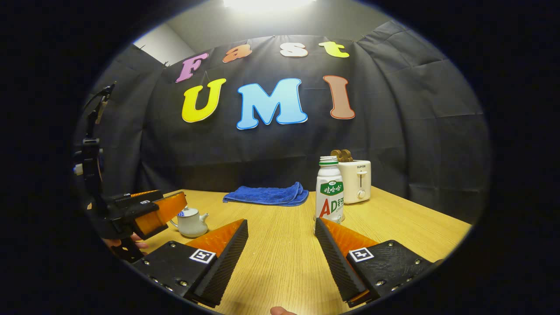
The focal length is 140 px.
1. At what distance from the camera does the spot at (x=173, y=226) appear?
A. 5.5 inches
B. 10.9 inches
C. 2.8 inches
B. 10.9 inches
2. Which lies at the greater depth: the spot at (x=323, y=184) or the spot at (x=218, y=87)?
A. the spot at (x=218, y=87)
B. the spot at (x=323, y=184)
A. the spot at (x=218, y=87)
3. What's the range from the camera to the spot at (x=264, y=81)?
A. 15.8 inches
B. 9.7 inches
C. 25.8 inches
D. 5.9 inches
C. 25.8 inches
4. What's the distance to the spot at (x=302, y=57) from the camera position?
A. 90.0 inches
B. 25.2 inches
C. 47.6 inches
D. 13.4 inches
B. 25.2 inches
5. which one closer to camera, the spot at (x=228, y=116) or the spot at (x=354, y=169)?
A. the spot at (x=228, y=116)
B. the spot at (x=354, y=169)
B. the spot at (x=354, y=169)
